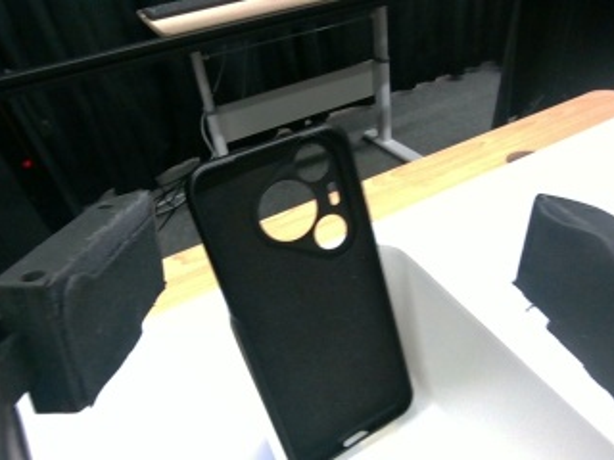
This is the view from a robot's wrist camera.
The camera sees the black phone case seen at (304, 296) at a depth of twenty centimetres.
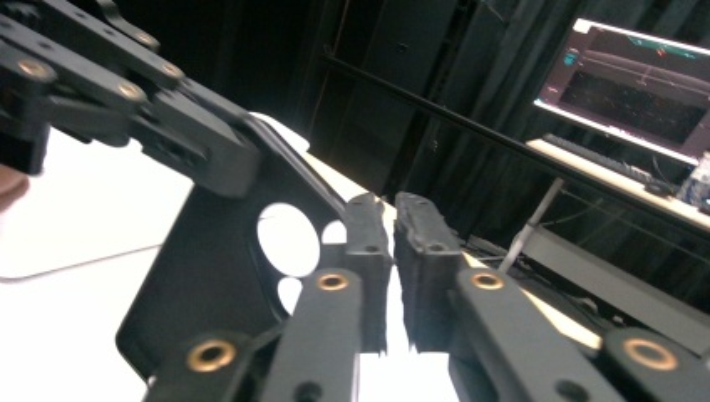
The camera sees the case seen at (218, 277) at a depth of fifteen centimetres.
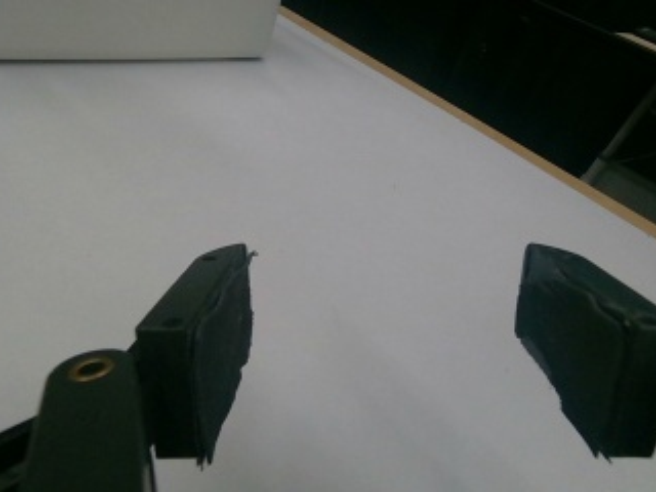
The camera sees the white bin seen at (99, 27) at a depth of thirty centimetres.
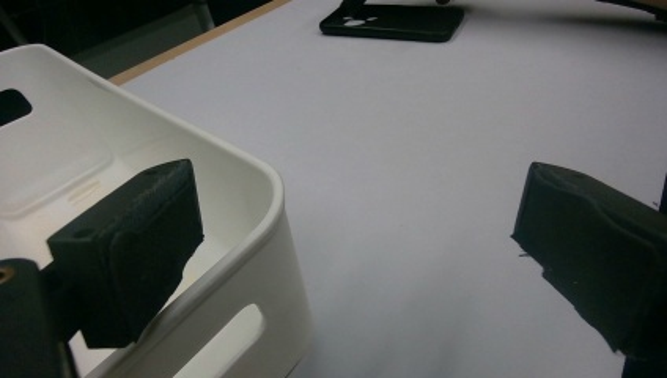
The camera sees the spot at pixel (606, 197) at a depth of seven centimetres.
